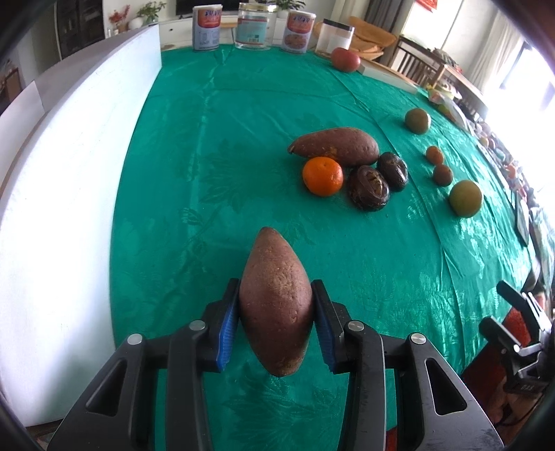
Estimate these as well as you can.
Input: Work out how far the point at (177, 100) is from the camera's viewpoint. I need it in centimetres.
Output: 22.2 centimetres.
Input: Which is the closer of the two, the point at (205, 311) or the point at (437, 342)?
Output: The point at (205, 311).
Input: What's the depth of the point at (237, 131) in this frame? I need it in centimetres.
Output: 20.2 centimetres.
Input: How much is the distance from the point at (437, 342) to the point at (205, 311)? I need it in centimetres.
Output: 19.0 centimetres.
Input: camera to the point at (266, 256) distance pls
I need it in centimetres.
Output: 10.7 centimetres.
